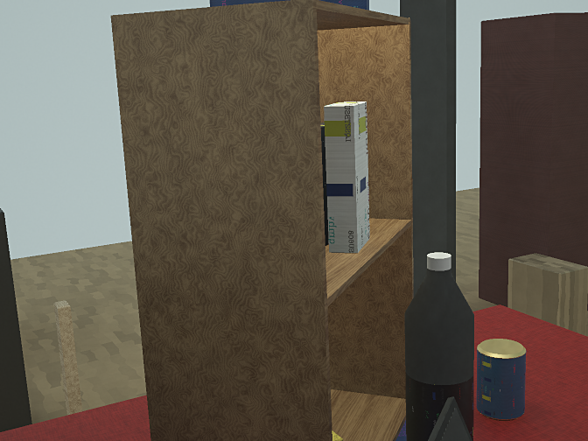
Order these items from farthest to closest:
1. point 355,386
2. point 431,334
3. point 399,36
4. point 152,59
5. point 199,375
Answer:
point 355,386 → point 399,36 → point 431,334 → point 199,375 → point 152,59

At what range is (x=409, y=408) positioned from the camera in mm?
939

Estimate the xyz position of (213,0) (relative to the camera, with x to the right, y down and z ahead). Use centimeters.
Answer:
(-10.3, -28.0, 91.5)

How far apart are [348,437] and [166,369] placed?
0.357 metres

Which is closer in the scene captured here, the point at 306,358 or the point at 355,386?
the point at 306,358

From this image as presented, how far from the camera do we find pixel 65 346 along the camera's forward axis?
2.240 m

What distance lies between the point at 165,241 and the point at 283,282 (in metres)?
0.146

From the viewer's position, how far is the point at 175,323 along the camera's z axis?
82.3 cm

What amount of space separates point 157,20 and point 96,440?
681 millimetres

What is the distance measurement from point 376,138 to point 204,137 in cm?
41.8

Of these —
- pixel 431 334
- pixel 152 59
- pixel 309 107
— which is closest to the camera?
pixel 309 107

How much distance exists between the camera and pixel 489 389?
111.3cm

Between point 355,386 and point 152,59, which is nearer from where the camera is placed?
point 152,59

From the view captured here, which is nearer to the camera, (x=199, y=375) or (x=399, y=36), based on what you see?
(x=199, y=375)

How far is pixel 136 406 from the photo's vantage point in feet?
4.017

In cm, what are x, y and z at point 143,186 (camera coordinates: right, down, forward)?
(-16.7, -3.8, 80.0)

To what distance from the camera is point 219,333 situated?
804 mm

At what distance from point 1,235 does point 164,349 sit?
1.851 meters

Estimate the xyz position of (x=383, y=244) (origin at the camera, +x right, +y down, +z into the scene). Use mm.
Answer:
(122, 33, 973)

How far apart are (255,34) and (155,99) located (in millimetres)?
136

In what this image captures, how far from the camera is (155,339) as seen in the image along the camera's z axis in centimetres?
83.9

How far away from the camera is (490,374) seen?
3.631 ft

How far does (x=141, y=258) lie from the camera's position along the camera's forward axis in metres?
0.822
